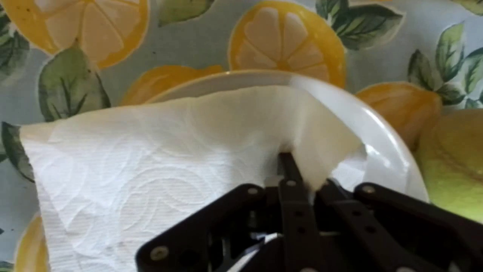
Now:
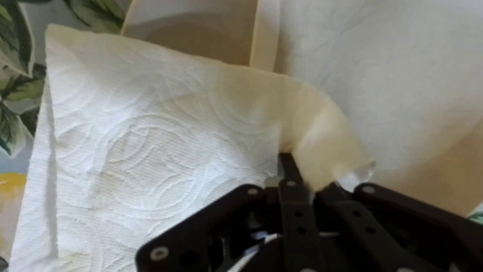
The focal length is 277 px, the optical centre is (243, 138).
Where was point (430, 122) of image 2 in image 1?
hidden
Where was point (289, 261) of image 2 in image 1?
on the gripper
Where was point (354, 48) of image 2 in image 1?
hidden
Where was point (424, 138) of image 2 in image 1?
hidden
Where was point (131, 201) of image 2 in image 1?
out of view
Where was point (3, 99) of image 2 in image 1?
out of view
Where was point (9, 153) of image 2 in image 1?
out of view
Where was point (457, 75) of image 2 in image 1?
hidden
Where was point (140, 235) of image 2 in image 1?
out of view
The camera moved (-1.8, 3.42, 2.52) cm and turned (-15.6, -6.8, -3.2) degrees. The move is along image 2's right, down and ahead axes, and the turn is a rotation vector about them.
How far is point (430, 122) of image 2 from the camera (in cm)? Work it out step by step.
In image 1: hidden, so can't triangulate
Depth by eye ≈ 17.5 cm
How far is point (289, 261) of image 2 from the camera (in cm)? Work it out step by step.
In image 1: it moves with the camera, so can't triangulate
Depth by eye ≈ 7.4 cm
